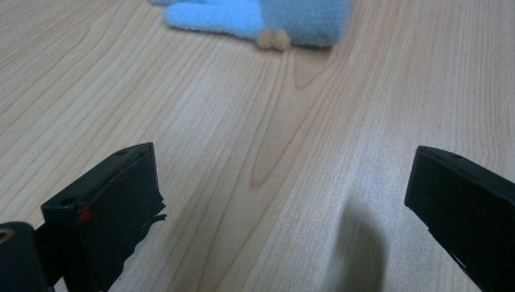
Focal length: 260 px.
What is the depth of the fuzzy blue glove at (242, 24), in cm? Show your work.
Real span ~ 10.1 cm
Opposite edges: (168, 24), (344, 24)
Span in the image = 344 - 168 = 176 px
Distance = focal length * real span / span in the image = 260 * 10.1 / 176 = 14.9 cm
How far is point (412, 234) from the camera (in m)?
0.106
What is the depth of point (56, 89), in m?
0.135
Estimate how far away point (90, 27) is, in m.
0.158
